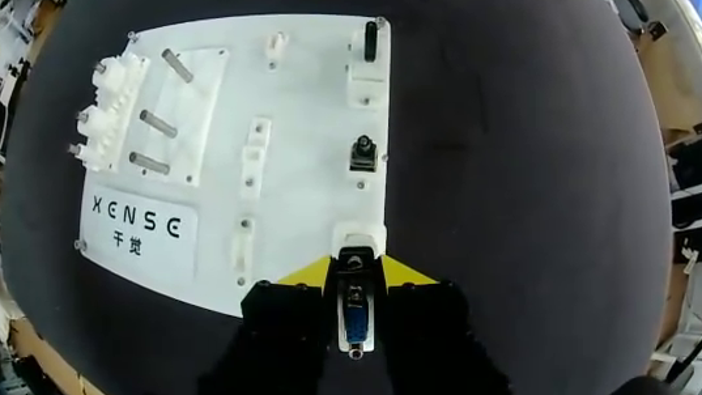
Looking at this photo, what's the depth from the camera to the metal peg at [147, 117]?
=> about 0.142 m
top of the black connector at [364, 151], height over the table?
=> about 0.032 m
